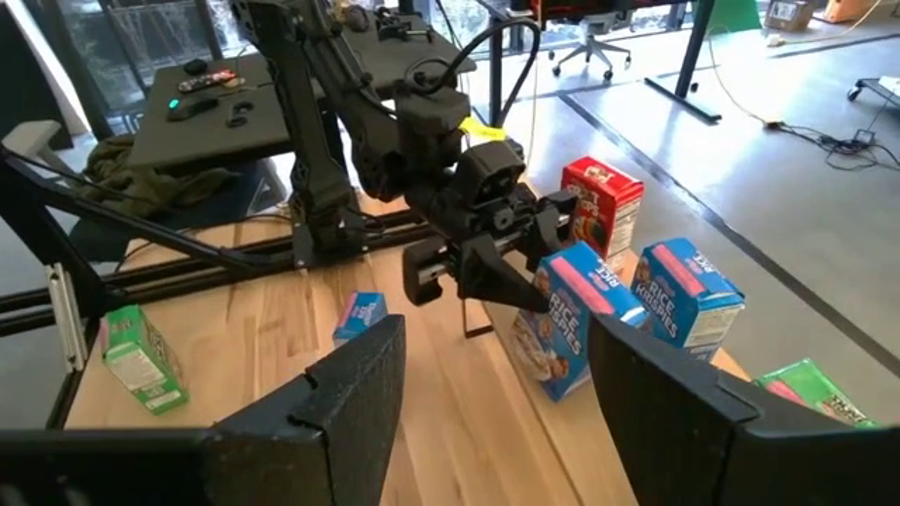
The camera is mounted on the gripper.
Suppose the image is mirrored across its horizontal midline. Is the blue box located at (692, 300) then right or left of centre?
Options: left | right
Answer:
right
Which way should I slide the crop box to centre the red box located at (608, 190), right or left?
Options: right | left
Answer:
right
Which half of the picture (right or left) would you mask so that the blue box located at (692, 300) stays visible?
Options: right | left
Answer:
left
